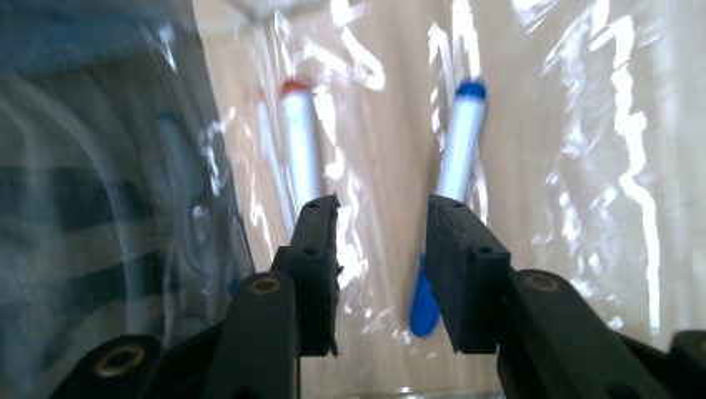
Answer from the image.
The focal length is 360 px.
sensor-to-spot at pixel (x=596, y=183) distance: 18.2 cm.
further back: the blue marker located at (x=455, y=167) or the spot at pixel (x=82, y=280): The spot at pixel (x=82, y=280).
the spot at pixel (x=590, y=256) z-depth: 18.7 cm.
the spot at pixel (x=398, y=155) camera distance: 19.9 cm.
